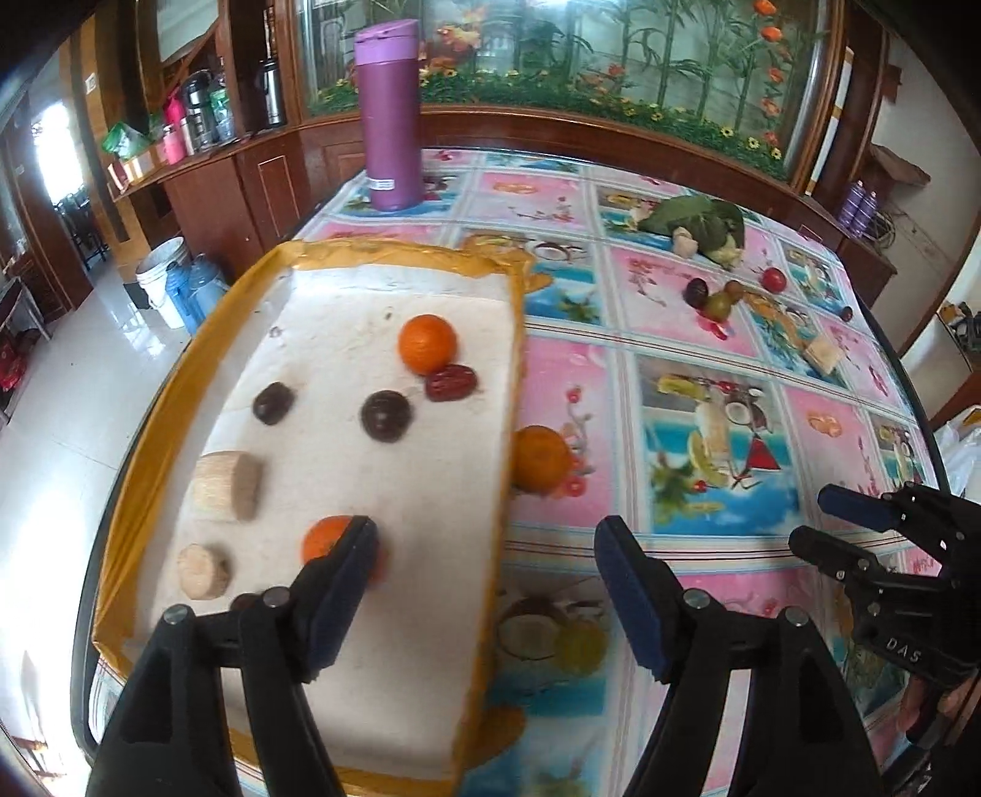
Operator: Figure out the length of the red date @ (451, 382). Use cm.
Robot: 3.0 cm.
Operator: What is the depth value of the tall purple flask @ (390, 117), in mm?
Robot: 270 mm.
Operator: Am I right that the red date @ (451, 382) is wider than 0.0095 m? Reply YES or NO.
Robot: YES.
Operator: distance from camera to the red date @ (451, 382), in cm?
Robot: 20.5 cm.
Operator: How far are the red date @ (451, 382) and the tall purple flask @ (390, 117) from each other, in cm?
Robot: 29.3 cm.
